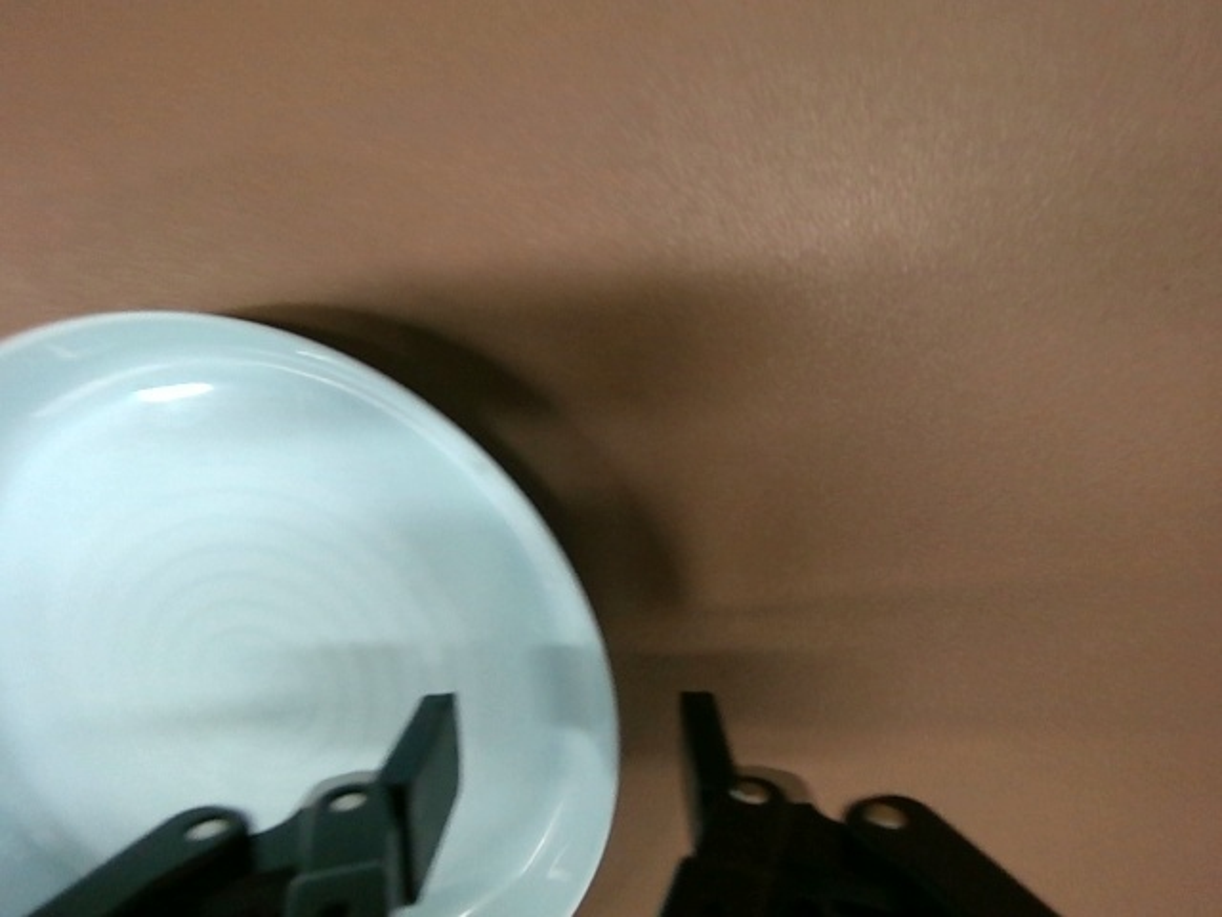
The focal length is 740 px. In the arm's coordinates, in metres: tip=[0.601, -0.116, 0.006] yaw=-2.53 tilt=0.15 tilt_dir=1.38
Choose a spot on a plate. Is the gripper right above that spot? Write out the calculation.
Plate: at (260, 553)
Where the gripper would land: (571, 714)
Offset right in the picture ≈ -0.075 m
Offset up in the picture ≈ 0.036 m
Picture right, in the arm's axes = (cos(yaw), sin(yaw)) = (cos(-2.53), sin(-2.53)) = (-0.819, -0.574)
Picture up, in the arm's axes = (-sin(yaw), cos(yaw)) = (0.574, -0.819)
Move = offset right × picture right + offset up × picture up = -0.075 × (-0.819, -0.574) + 0.036 × (0.574, -0.819) = (0.082, 0.014) m
Target = tip + move = (0.601, -0.116) + (0.082, 0.014) = (0.683, -0.102) m
Distance to move = √(0.082² + 0.014²) = 0.083 m
Lined up (within 0.02 m)? 0.083 ≥ 0.02, so no
